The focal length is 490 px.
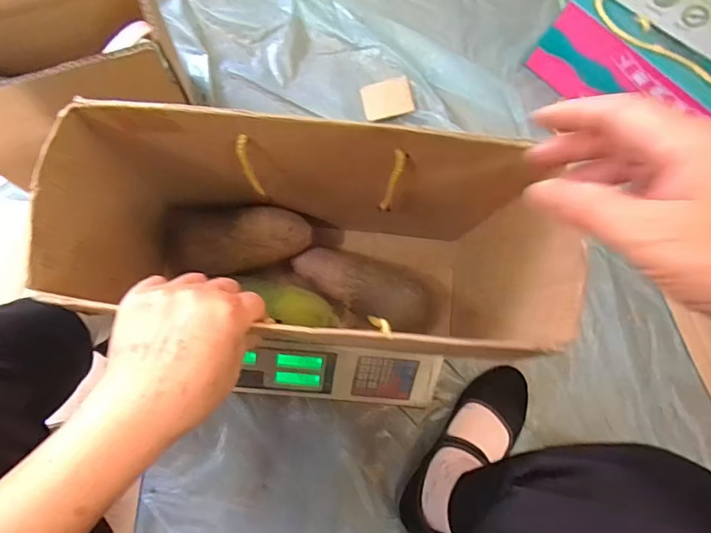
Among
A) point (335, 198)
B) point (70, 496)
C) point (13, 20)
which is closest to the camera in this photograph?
point (70, 496)

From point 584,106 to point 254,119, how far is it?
0.694ft

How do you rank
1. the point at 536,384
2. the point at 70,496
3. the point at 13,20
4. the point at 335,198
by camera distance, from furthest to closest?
the point at 536,384, the point at 13,20, the point at 335,198, the point at 70,496

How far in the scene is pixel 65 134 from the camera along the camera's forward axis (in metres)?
0.32

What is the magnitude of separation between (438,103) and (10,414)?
662mm

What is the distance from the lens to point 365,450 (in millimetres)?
658

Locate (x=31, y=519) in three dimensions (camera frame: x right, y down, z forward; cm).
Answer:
(-15.2, 11.9, 21.7)

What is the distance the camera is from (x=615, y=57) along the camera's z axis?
26.84 inches

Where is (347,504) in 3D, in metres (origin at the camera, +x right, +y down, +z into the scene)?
(-0.013, 0.314, 0.645)

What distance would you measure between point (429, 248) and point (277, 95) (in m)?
0.35

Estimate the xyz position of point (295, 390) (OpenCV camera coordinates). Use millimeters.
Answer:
(-82, 165, 640)

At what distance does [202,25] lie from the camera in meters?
0.75

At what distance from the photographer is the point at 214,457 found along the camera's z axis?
2.067 feet

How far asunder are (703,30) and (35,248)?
778 millimetres

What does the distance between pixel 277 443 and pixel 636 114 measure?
554mm

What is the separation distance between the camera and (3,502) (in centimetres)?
22.3

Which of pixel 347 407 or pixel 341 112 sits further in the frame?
pixel 341 112

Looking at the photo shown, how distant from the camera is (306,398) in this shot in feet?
2.16

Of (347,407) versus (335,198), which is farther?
(347,407)

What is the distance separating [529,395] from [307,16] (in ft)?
2.17

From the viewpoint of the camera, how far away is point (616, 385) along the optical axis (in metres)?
0.72

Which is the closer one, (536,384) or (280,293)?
(280,293)

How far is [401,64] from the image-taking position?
770mm
